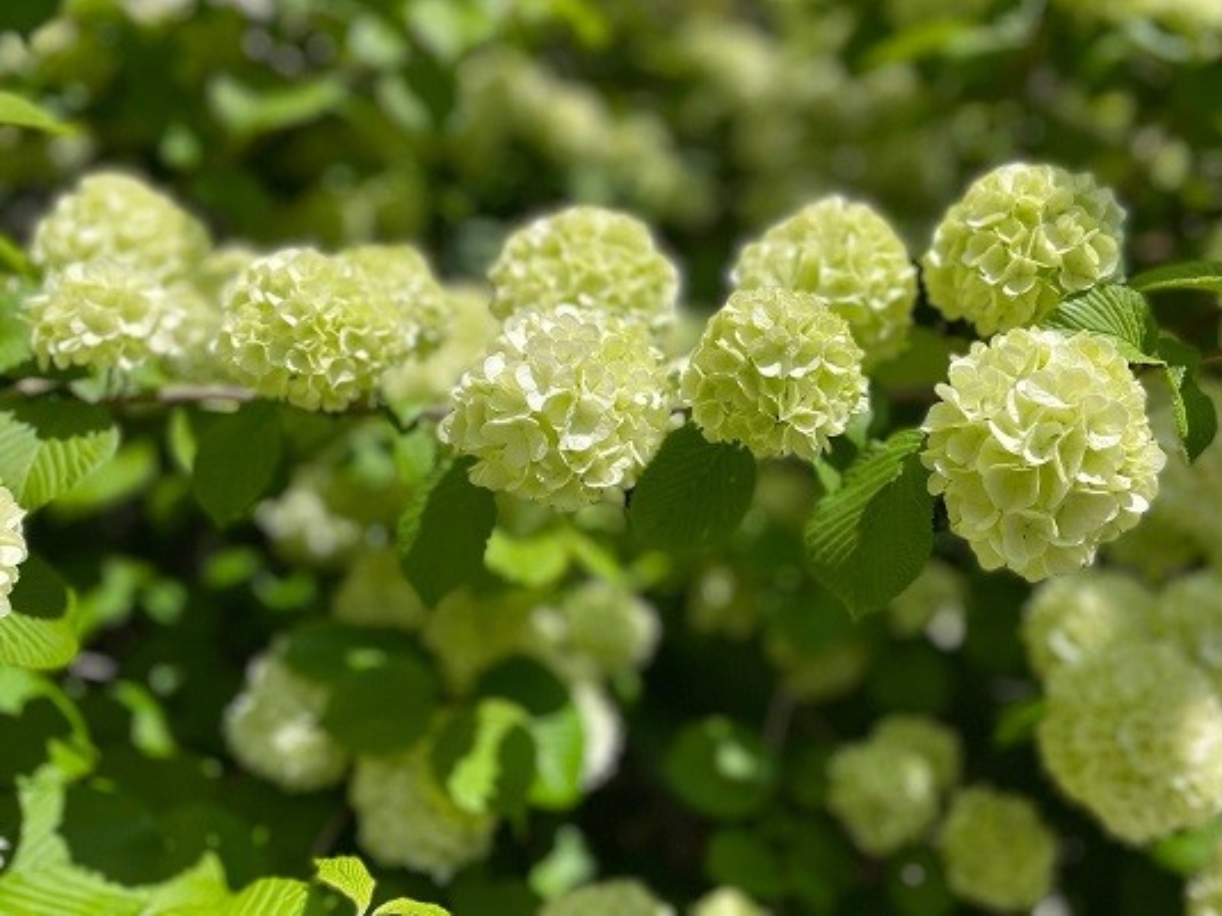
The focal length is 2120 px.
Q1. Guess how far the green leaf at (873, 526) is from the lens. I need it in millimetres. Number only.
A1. 601

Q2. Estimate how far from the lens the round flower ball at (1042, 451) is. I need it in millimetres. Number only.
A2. 562

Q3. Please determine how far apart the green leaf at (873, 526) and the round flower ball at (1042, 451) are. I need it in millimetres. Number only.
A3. 61

